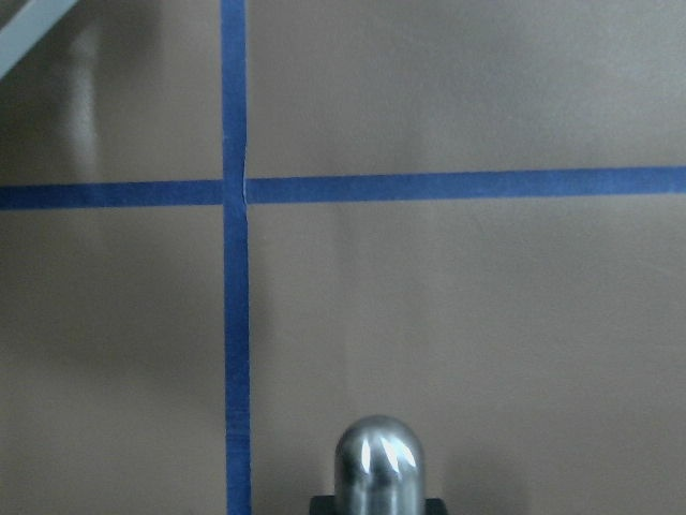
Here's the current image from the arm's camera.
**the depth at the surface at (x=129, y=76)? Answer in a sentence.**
That's 0.197m.

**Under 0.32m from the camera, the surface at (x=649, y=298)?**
Yes

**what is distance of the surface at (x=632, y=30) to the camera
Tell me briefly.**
About 0.178m.

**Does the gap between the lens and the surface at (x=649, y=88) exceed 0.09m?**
Yes

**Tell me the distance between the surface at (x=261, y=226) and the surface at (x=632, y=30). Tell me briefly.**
Estimated: 0.153m.

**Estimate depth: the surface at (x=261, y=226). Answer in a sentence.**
I'd estimate 0.192m.

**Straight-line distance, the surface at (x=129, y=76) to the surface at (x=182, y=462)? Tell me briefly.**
About 0.153m apart.

